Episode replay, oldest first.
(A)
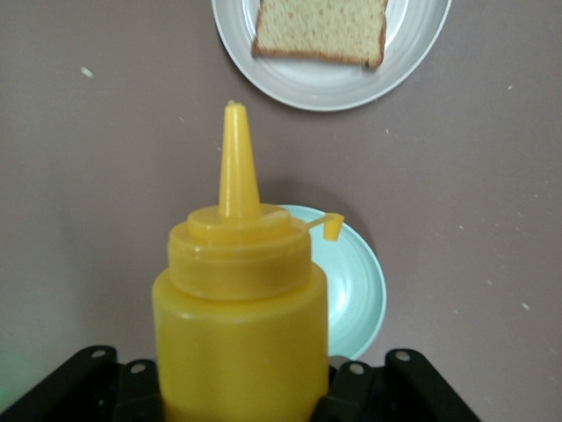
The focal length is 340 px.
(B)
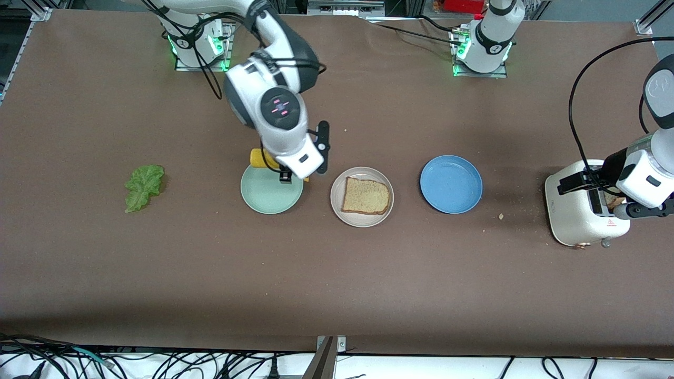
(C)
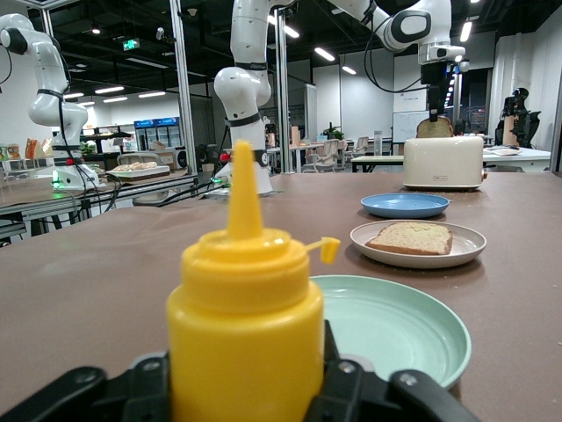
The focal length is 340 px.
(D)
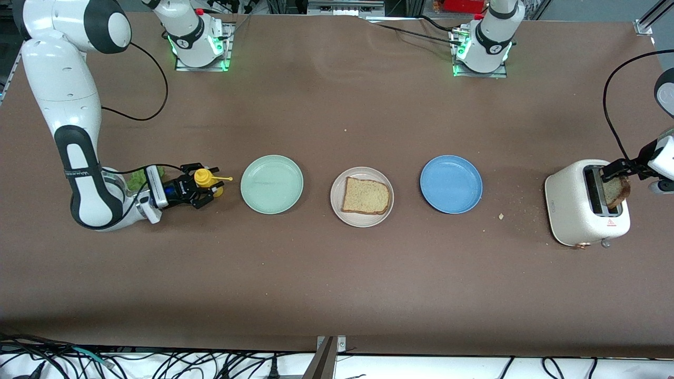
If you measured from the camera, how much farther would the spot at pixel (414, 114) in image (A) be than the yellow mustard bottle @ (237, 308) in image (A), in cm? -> 24.1
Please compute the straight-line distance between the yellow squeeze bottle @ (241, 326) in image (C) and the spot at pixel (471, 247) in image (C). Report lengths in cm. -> 50.6
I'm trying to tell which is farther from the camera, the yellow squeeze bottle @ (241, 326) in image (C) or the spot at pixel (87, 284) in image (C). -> spot at pixel (87, 284) in image (C)
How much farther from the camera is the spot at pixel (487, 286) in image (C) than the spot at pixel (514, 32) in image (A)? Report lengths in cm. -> 11.2
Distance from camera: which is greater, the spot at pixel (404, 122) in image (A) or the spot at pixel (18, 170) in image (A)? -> spot at pixel (18, 170) in image (A)
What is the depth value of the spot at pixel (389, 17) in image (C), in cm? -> 105.7
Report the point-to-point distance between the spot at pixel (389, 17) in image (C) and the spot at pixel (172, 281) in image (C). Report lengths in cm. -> 104.4
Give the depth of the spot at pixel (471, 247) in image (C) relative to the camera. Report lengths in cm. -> 50.3
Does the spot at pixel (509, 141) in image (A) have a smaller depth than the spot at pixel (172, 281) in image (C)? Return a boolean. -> true
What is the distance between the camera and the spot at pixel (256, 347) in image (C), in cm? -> 9.0
